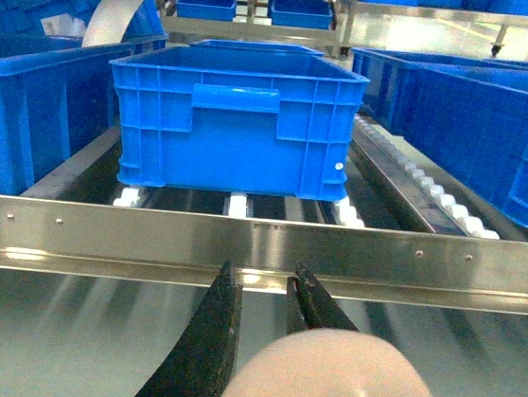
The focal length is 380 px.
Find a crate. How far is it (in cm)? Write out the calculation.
Location: (230, 119)
Edges: (120, 111), (351, 129)
Apparent span = sqrt((351 - 120)**2 + (129 - 111)**2) = 232 px
Real span ~ 28.8 cm
Depth = focal length * real span / apparent span = 380 * 28.8 / 232 = 47.2 cm
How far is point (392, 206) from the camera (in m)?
0.538
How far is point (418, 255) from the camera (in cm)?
43.4
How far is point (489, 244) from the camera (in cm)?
42.7
